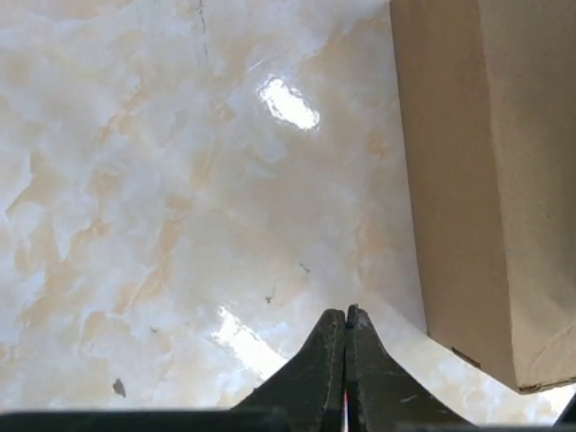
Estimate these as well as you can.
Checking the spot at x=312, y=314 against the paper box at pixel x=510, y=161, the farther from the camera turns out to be the spot at x=312, y=314.
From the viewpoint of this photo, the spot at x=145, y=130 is 24.0 cm away.
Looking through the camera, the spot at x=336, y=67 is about 26.5 cm away.
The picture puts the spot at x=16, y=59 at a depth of 22.7 cm.
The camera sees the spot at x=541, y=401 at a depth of 30.4 cm.
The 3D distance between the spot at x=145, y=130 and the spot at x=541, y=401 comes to 27.4 cm.
